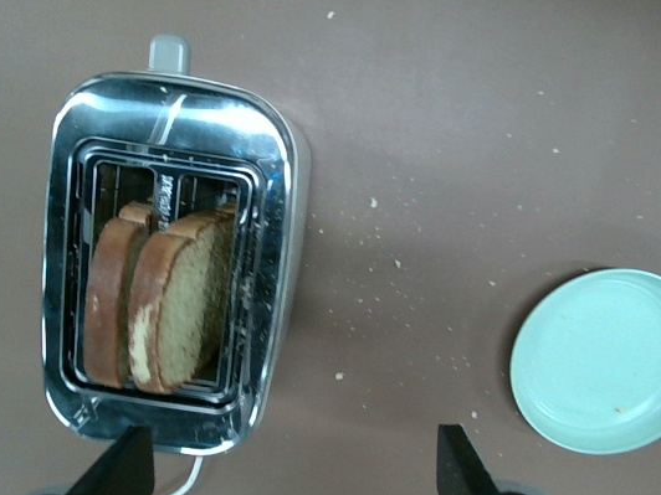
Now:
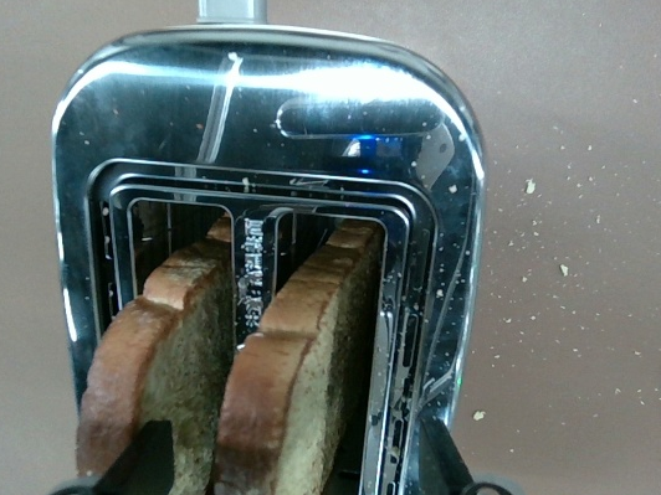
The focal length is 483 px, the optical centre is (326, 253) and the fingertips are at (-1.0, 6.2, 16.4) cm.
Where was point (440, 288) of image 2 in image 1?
[267, 221]
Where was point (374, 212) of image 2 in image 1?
[234, 177]
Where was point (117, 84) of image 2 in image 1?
[98, 97]
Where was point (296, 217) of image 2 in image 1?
[195, 185]
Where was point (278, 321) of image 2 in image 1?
[174, 231]
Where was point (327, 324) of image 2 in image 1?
[204, 240]
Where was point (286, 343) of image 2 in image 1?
[176, 237]
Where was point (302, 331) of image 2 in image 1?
[187, 236]
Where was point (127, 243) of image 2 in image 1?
[91, 187]
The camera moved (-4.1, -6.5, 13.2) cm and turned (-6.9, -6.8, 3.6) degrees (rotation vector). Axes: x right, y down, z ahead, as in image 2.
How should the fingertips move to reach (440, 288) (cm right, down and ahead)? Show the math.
Match in image 1: (267, 221)
Lens distortion: small
Without the rotation = (267, 221) rotated by (6.9, 6.8, -3.6) degrees = (320, 164)
Disparity in y = 164 - 288 = -124 px
Pixels from centre = 164 - 253 = -89 px
Depth = (focal length * move down - pixels from centre * move ahead) / disparity = (483 * (-6.5) - (-89) * 13.2) / (-124) = (-3139.5 - (-1174.8)) / (-124) = -1964.7 / (-124) = 15.8 cm
Right of the camera = (x - centre x) * depth / focal length = (440 - 326) * 15.8 / 483 = 3.7 cm
Down from the camera = (y - centre y) * depth / focal length = (288 - 253) * 15.8 / 483 = 1.1 cm
From the fingertips = (right, down, depth) - fingertips = (3.7, 1.1, 15.8) - (-1.0, 6.2, 16.4) = (4.7, -5.1, -0.6) cm
Between the fingers? no
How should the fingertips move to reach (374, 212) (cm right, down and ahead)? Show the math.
Match in image 1: (234, 177)
Lens distortion: small
Without the rotation = (234, 177) rotated by (6.9, 6.8, -3.6) degrees = (284, 122)
Disparity in x = 284 - 374 = -90 px
Pixels from centre = 284 - 326 = -42 px
Depth = (focal length * move right - pixels from centre * move ahead) / disparity = (483 * (-4.1) - (-42) * 13.2) / (-90) = (-1980.3 - (-554.4)) / (-90) = -1425.9 / (-90) = 15.8 cm
Right of the camera = (x - centre x) * depth / focal length = (374 - 326) * 15.8 / 483 = 1.6 cm
Down from the camera = (y - centre y) * depth / focal length = (212 - 253) * 15.8 / 483 = -1.3 cm
From the fingertips = (right, down, depth) - fingertips = (1.6, -1.3, 15.8) - (-1.0, 6.2, 16.4) = (2.6, -7.5, -0.6) cm
Between the fingers? no
